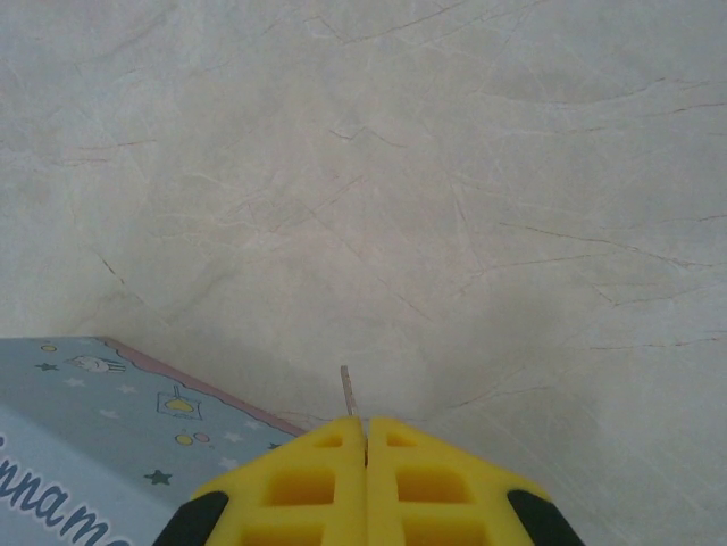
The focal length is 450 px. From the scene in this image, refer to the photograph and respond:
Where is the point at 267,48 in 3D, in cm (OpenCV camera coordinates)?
(-3.8, -9.6, 18.8)

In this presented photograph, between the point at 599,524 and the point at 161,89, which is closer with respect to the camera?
the point at 599,524

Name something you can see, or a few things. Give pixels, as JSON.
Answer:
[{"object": "key", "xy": [347, 393]}]

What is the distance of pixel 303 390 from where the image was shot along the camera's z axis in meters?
0.165

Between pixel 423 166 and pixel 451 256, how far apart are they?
0.034 meters

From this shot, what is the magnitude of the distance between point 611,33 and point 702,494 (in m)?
0.143

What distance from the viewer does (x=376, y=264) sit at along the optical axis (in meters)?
0.162

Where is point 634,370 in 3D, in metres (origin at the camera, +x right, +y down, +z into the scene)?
(0.083, 0.029, 0.132)

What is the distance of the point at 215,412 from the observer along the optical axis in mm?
154

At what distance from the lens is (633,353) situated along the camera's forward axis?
13.3cm

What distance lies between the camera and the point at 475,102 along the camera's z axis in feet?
0.515

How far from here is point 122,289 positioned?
0.652 ft

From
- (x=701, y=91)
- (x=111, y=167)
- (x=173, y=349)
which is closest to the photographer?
(x=701, y=91)

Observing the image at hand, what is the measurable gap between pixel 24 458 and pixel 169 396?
1.89 inches

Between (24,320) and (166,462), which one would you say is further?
(24,320)

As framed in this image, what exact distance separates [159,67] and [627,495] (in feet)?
0.813

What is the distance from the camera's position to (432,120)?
0.161 m

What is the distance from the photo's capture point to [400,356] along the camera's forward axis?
155mm
